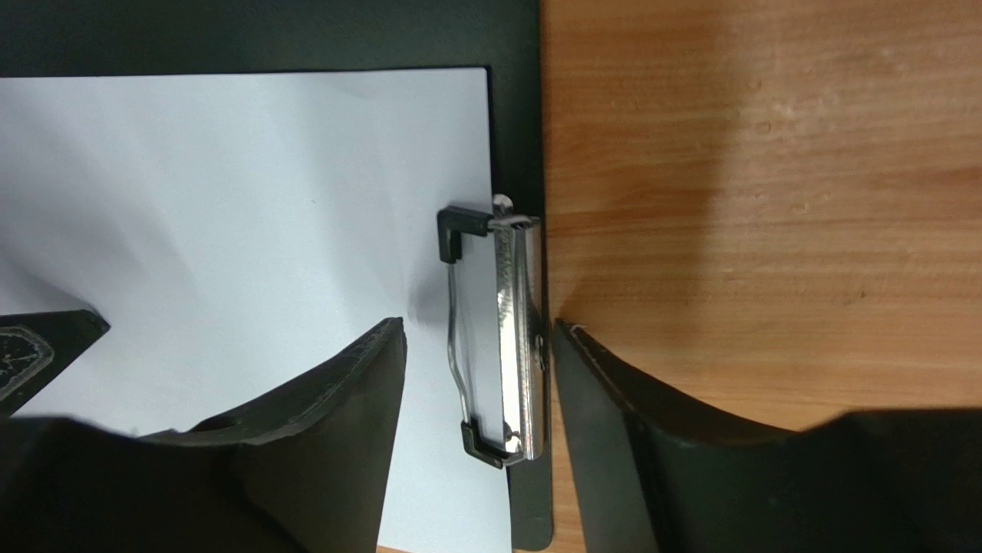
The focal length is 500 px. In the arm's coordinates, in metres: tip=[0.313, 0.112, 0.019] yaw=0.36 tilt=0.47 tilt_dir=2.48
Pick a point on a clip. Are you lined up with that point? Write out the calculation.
Clip: at (507, 346)
Going straight down, the gripper lands at: (484, 328)
Gap right in the picture ≈ 0.008 m
Gap up in the picture ≈ -0.001 m
Picture right, in the arm's axes = (cos(yaw), sin(yaw)) = (cos(0.36), sin(0.36)) = (0.936, 0.352)
Picture up, in the arm's axes = (-sin(yaw), cos(yaw)) = (-0.352, 0.936)
Move = gap right * picture right + gap up * picture up = 0.008 * (0.936, 0.352) + (-0.001) * (-0.352, 0.936) = (0.008, 0.002) m
Target = tip + move = (0.313, 0.112) + (0.008, 0.002) = (0.321, 0.114) m
Length of the move = sqrt(0.008^2 + 0.002^2) = 0.008 m
Lined up (within 0.02 m)? 0.008 < 0.02, so yes
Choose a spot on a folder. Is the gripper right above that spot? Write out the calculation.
Folder: at (230, 35)
Going straight down, the gripper lands at: (484, 328)
Gap right in the picture ≈ -0.071 m
Gap up in the picture ≈ 0.081 m
Picture right, in the arm's axes = (cos(yaw), sin(yaw)) = (cos(0.36), sin(0.36)) = (0.936, 0.352)
Picture up, in the arm's axes = (-sin(yaw), cos(yaw)) = (-0.352, 0.936)
Move = gap right * picture right + gap up * picture up = -0.071 * (0.936, 0.352) + 0.081 * (-0.352, 0.936) = (-0.095, 0.051) m
Target = tip + move = (0.313, 0.112) + (-0.095, 0.051) = (0.218, 0.163) m
Length of the move = sqrt((-0.095)^2 + 0.051^2) = 0.108 m
Lined up (within 0.02 m)? 0.108 >= 0.02, so no
